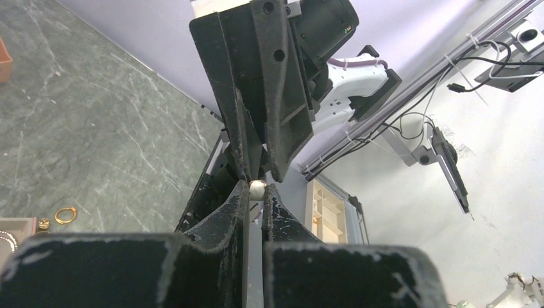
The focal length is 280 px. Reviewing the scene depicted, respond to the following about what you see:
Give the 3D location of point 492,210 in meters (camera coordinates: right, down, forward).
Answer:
(0.819, 0.202, 1.014)

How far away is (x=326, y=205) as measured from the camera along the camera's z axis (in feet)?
2.69

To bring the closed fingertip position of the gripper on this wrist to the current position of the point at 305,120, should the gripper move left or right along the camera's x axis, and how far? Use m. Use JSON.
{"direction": "right", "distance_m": 0.031}

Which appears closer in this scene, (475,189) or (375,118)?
(375,118)

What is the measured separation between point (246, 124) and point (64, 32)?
63.6 centimetres

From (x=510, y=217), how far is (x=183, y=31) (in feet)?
4.21

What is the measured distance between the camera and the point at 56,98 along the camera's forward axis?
46.5cm

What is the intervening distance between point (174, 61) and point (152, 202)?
1.372 ft

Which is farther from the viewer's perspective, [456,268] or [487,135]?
[456,268]

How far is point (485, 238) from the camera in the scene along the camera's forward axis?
109.3 centimetres

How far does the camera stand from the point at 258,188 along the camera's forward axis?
0.428 feet

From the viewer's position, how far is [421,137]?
0.77 m

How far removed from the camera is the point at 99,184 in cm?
42.4

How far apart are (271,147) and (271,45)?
6.2cm

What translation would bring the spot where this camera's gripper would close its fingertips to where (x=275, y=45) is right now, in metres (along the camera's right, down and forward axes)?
(0.009, -0.082, 0.013)

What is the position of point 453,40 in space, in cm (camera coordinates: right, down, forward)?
(43.4, -27.3, 65.1)

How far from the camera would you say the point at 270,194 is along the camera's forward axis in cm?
12.2

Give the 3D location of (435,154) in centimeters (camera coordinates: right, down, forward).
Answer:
(34.5, -0.3, 57.7)

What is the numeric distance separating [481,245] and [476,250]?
35mm

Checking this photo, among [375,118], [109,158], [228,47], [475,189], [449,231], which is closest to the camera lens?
[228,47]

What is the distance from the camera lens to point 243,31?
171 millimetres

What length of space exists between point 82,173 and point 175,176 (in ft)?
0.51

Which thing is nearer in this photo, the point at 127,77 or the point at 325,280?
the point at 325,280

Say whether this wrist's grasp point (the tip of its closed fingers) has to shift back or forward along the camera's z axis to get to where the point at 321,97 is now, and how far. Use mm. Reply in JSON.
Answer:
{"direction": "forward", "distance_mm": 191}

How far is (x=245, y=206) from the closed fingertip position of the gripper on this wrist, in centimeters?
4.3

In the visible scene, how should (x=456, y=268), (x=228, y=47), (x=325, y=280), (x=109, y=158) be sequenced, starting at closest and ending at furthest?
1. (x=325, y=280)
2. (x=228, y=47)
3. (x=109, y=158)
4. (x=456, y=268)

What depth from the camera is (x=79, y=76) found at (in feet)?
1.73
